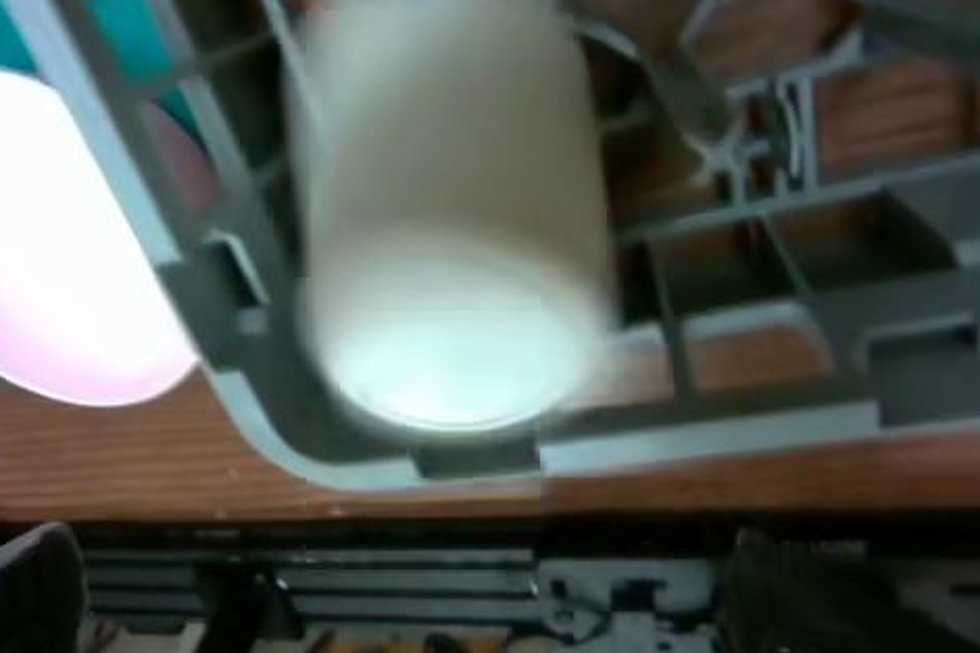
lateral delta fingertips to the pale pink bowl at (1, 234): Looks like 6.0 inches left.
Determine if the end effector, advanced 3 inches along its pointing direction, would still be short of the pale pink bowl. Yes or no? yes
